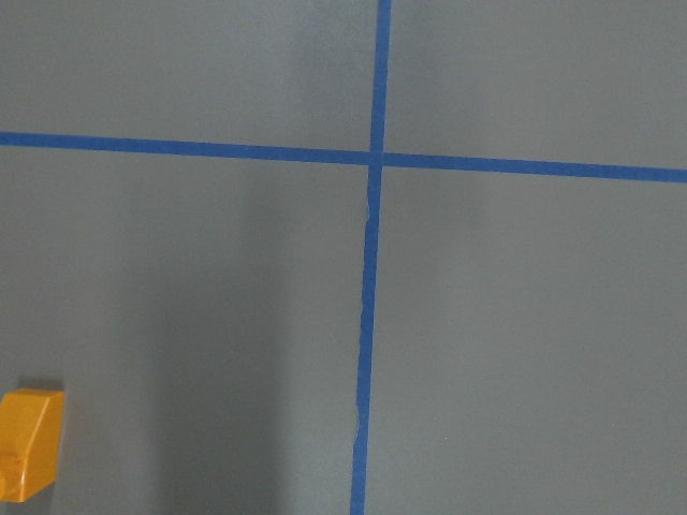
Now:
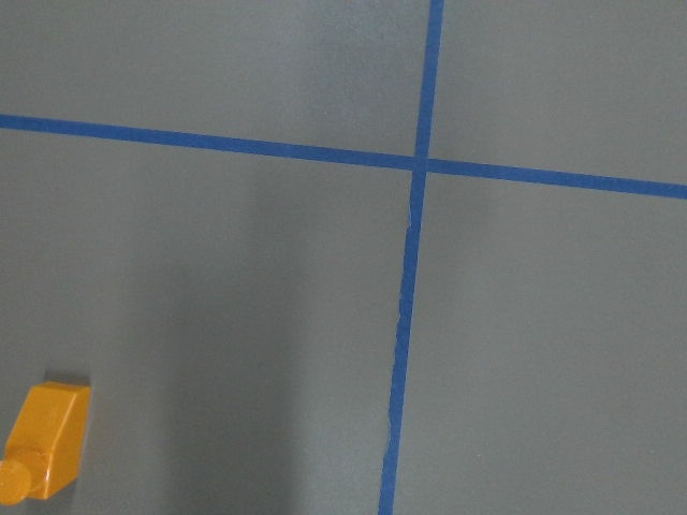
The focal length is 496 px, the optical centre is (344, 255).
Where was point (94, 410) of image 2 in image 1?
[69, 414]
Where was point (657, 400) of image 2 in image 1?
[615, 376]
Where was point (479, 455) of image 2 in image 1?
[446, 438]
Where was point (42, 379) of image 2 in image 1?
[15, 386]
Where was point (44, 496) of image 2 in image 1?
[20, 499]
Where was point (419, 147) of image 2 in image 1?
[374, 142]
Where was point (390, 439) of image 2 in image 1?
[359, 427]
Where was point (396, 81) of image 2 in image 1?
[349, 79]
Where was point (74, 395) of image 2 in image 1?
[47, 400]
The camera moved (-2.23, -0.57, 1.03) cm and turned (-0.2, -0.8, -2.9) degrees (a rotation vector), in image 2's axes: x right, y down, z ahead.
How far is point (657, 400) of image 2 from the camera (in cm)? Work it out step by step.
Same point in image 1: (615, 376)
Lens distortion: small
With the camera's turn undone = (615, 376) rotated by (0.2, 0.8, 2.9) degrees = (617, 389)
Parallax in x = 617 - 657 = -40 px
Pixels from centre = 617 - 344 = 273 px
Depth = (focal length * move right - pixels from centre * move ahead) / parallax = (496 * (-2.23) - 273 * 1.03) / (-40) = (-1106.08 - 281.19) / (-40) = -1387.27 / (-40) = 34.7 cm
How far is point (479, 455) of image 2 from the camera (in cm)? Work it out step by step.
Same point in image 1: (446, 438)
Lens distortion: small
With the camera's turn undone = (446, 438) rotated by (0.2, 0.8, 2.9) degrees = (444, 442)
Parallax in x = 444 - 479 = -35 px
Pixels from centre = 444 - 344 = 100 px
Depth = (focal length * move right - pixels from centre * move ahead) / parallax = (496 * (-2.23) - 100 * 1.03) / (-35) = (-1106.08 - 103) / (-35) = -1209.08 / (-35) = 34.5 cm
